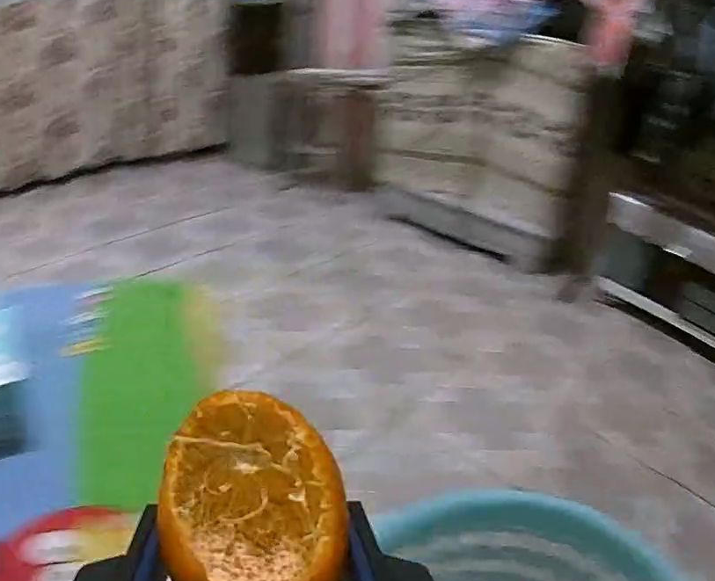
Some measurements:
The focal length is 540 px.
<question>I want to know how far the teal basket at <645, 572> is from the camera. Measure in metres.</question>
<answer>about 0.26 m</answer>
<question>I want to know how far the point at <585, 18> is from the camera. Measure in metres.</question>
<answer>about 1.74 m</answer>
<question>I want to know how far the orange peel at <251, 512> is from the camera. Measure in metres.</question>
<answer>about 0.09 m</answer>
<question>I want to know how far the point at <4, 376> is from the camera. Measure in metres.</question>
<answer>about 0.28 m</answer>
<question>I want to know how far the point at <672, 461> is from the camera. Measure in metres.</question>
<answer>about 1.12 m</answer>
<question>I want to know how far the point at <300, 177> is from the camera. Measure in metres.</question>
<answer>about 2.69 m</answer>
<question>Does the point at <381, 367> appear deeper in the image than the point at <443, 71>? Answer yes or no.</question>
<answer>no</answer>
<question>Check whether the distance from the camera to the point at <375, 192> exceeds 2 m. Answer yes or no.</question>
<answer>yes</answer>
